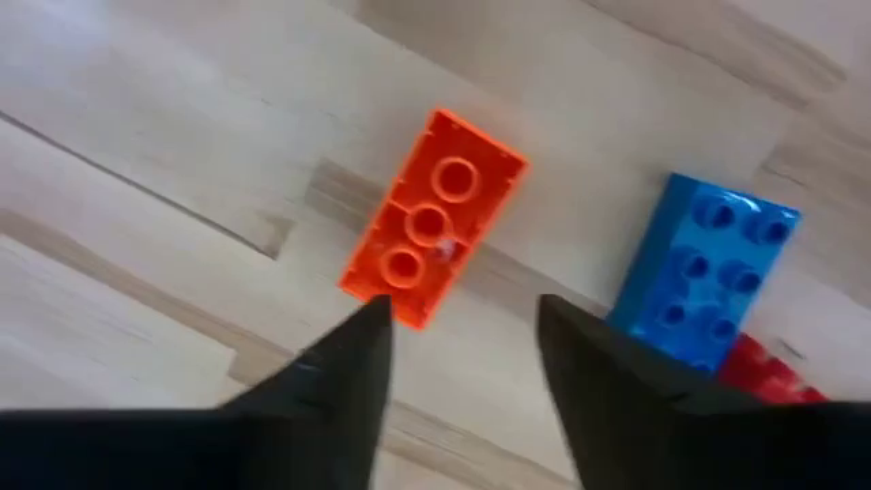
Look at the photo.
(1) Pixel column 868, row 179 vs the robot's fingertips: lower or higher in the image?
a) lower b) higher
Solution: b
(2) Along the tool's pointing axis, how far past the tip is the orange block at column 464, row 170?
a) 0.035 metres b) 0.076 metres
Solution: a
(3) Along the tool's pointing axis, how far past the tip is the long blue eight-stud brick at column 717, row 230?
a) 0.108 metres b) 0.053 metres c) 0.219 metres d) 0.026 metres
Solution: d
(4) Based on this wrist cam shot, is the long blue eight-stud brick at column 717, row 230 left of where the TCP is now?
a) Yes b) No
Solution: b
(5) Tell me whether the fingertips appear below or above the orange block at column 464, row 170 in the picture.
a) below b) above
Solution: a
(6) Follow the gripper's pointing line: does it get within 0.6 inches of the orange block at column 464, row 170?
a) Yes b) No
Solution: b
